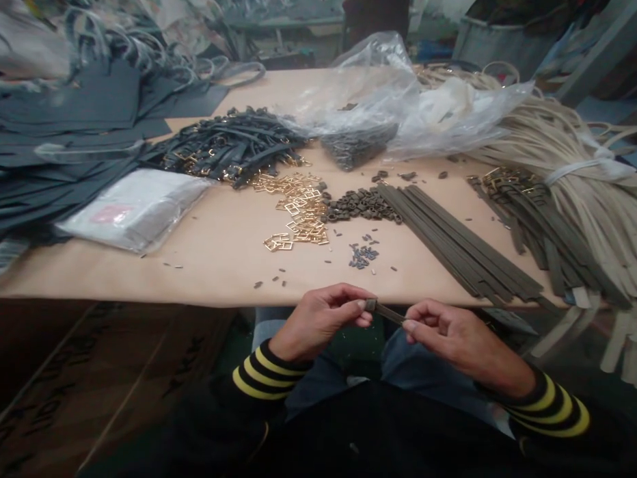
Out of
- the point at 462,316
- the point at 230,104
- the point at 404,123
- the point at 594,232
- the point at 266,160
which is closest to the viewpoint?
the point at 462,316

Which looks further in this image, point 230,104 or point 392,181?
point 230,104

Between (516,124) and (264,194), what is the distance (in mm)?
546

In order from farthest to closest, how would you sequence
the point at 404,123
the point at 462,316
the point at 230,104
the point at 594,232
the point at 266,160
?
the point at 230,104
the point at 266,160
the point at 404,123
the point at 594,232
the point at 462,316

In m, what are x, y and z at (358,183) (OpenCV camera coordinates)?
(0.084, -0.150, 0.439)

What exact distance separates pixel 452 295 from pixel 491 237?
0.149 meters

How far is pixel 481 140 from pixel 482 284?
338 millimetres

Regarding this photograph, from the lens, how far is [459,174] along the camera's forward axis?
1.391 feet

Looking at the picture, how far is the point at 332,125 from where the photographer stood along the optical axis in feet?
1.386

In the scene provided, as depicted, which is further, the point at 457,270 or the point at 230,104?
the point at 230,104

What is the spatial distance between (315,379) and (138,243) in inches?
15.47

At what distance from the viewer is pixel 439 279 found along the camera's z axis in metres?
0.288

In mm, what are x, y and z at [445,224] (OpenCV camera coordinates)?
(216, -32, 345)

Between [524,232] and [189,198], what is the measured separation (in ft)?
1.979

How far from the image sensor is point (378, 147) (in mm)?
473

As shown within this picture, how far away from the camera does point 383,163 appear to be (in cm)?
46.7

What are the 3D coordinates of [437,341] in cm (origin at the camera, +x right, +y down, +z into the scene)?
(10.9, 12.4, 18.3)

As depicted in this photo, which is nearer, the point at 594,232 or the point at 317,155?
the point at 594,232

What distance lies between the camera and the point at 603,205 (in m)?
0.261

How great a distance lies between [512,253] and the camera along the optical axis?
0.971ft

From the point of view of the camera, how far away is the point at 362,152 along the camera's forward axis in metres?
0.458

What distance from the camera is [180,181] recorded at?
450mm

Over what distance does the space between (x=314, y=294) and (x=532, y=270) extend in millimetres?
316
